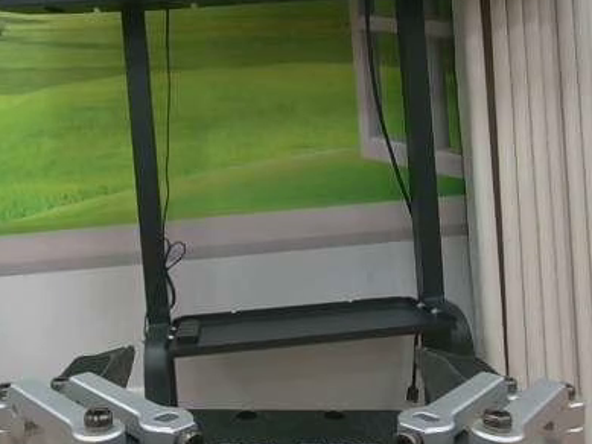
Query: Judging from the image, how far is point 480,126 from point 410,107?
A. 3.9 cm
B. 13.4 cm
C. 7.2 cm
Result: B
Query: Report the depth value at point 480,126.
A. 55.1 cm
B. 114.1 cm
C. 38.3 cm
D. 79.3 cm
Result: B
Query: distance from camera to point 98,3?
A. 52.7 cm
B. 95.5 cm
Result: B
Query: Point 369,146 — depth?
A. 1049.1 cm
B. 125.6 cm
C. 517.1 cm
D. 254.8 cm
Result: B
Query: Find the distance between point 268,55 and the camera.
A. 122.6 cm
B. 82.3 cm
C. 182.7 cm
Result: A
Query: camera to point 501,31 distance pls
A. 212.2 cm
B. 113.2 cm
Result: B
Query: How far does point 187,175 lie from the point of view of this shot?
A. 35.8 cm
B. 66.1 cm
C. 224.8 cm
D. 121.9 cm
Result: D
